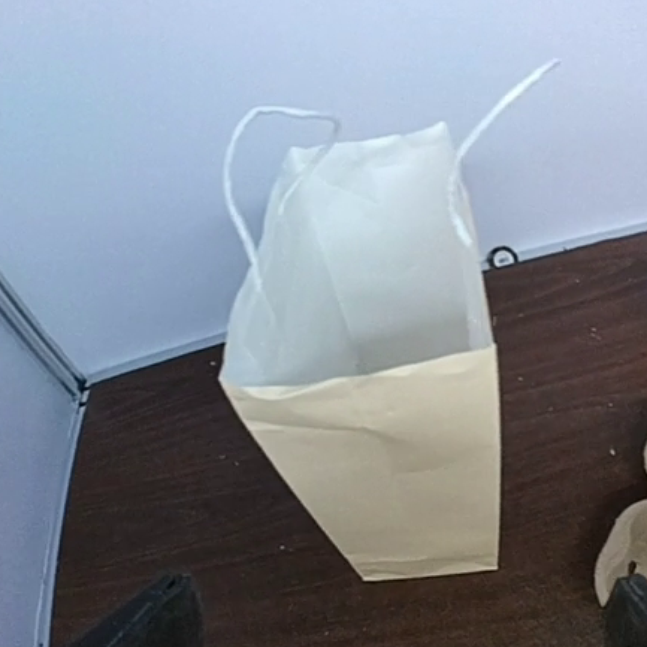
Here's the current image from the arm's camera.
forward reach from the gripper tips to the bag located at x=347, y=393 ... 3.9 inches
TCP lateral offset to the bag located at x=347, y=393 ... left: 0.8 inches
